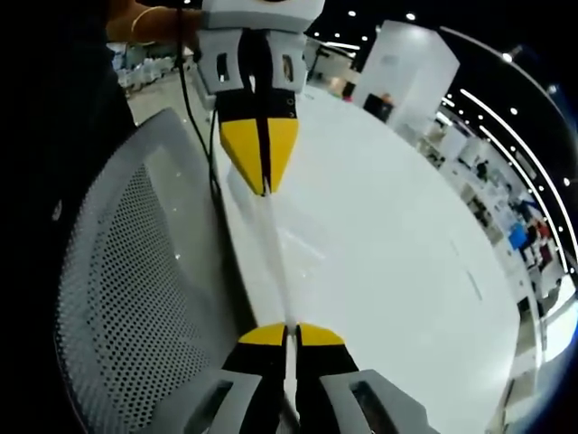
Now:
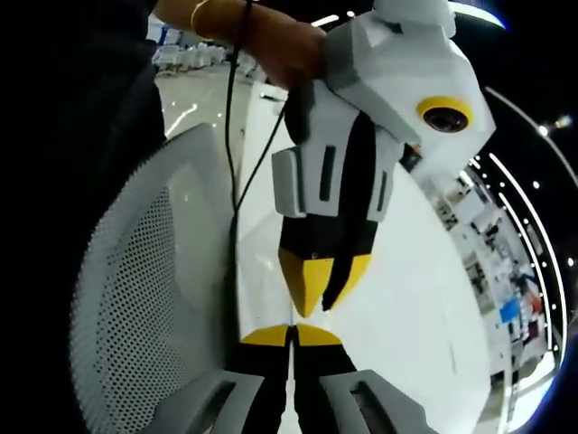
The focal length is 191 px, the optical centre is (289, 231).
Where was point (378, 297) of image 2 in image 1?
[380, 232]
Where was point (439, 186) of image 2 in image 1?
[417, 130]
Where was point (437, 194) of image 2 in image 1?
[418, 138]
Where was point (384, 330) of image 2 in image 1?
[396, 262]
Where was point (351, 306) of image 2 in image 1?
[355, 244]
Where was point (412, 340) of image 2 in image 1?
[428, 269]
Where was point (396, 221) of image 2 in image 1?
[379, 162]
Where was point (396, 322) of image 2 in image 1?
[406, 253]
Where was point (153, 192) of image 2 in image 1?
[132, 170]
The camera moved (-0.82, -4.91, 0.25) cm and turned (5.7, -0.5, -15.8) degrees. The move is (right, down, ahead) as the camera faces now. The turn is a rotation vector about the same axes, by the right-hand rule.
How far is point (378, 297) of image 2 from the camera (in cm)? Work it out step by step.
Match in image 1: (380, 232)
Lens distortion: too large to triangulate
Depth by eye ≈ 33.9 cm
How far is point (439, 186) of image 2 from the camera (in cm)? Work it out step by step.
Match in image 1: (417, 130)
Lens distortion: too large to triangulate
Depth by eye ≈ 185.8 cm
